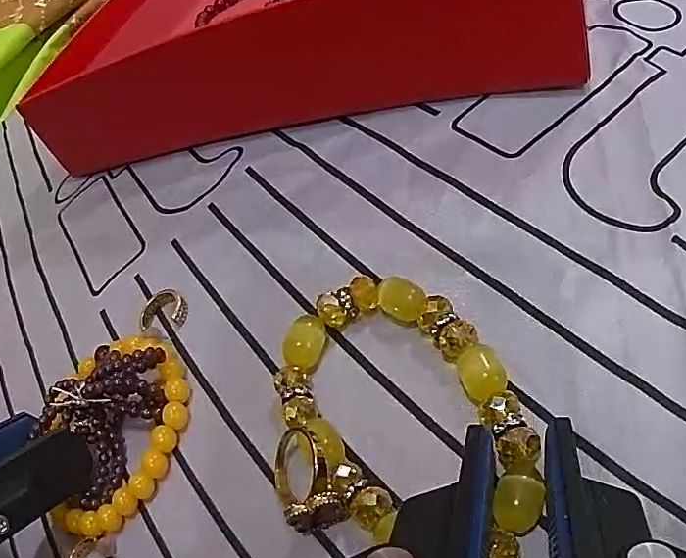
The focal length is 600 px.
distance from camera to pixel (595, 22)? Roughly is fine.
Around 20 centimetres.

How far apart, point to point, are pixel (394, 396) and pixel (595, 22)? Roughly is fine.
Around 16 centimetres.

Which is farther from the spot the photo was taken from, pixel (85, 280) or pixel (533, 260)?
Pixel (85, 280).

